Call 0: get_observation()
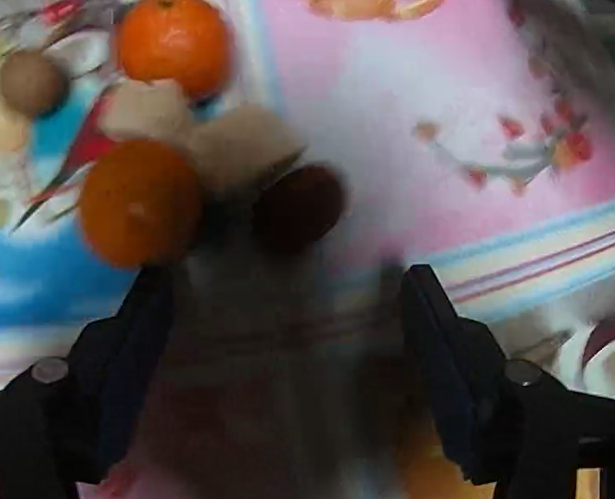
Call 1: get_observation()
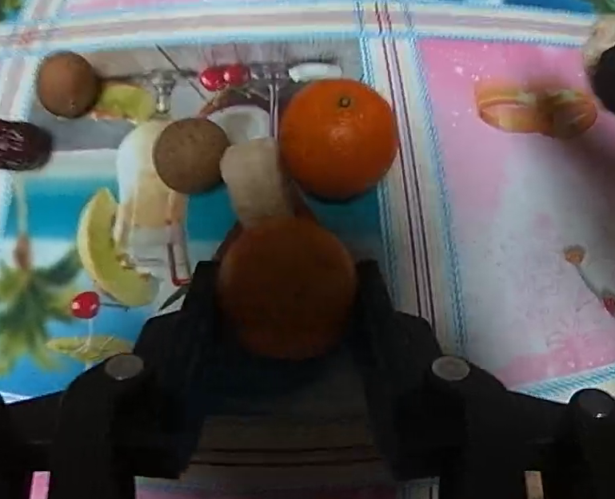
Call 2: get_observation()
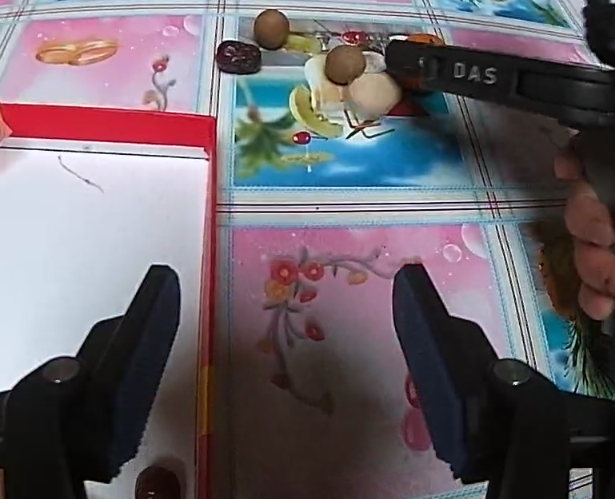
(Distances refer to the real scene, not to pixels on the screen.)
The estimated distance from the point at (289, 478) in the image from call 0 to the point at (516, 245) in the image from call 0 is 0.093 m.
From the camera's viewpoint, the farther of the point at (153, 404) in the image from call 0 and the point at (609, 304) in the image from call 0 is the point at (609, 304) in the image from call 0.
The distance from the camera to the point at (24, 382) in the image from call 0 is 0.075 m.
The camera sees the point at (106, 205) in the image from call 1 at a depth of 0.145 m.
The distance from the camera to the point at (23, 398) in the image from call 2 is 0.071 m.
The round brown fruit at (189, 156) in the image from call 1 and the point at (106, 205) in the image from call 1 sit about 0.035 m from each other.
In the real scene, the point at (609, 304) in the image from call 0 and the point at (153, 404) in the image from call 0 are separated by 0.140 m, point to point.
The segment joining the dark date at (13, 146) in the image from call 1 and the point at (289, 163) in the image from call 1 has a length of 0.090 m.
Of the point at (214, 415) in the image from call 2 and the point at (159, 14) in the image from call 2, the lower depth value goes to the point at (214, 415) in the image from call 2.
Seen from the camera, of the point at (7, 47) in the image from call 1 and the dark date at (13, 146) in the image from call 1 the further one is the point at (7, 47) in the image from call 1.
